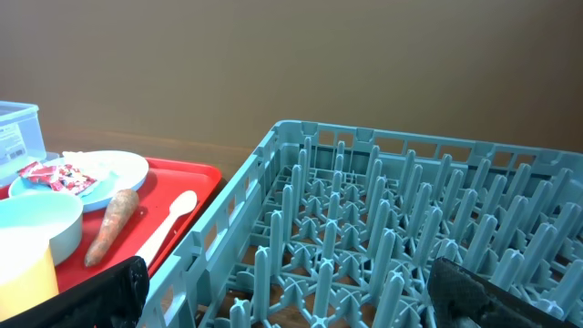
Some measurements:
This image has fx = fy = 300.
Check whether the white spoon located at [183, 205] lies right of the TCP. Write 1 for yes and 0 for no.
0

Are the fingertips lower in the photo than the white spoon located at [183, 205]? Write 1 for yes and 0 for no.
1.

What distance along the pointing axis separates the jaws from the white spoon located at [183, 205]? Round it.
Only counting the approach direction, the white spoon located at [183, 205] is forward of the fingertip plane by 0.29 m.

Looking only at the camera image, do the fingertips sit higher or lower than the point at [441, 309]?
In the camera image, the fingertips appear higher than the point at [441, 309].

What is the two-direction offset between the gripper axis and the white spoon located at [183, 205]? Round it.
Aligning the claw with the white spoon located at [183, 205] in the gripper's own frame takes 0.15 m left and 0.16 m down.

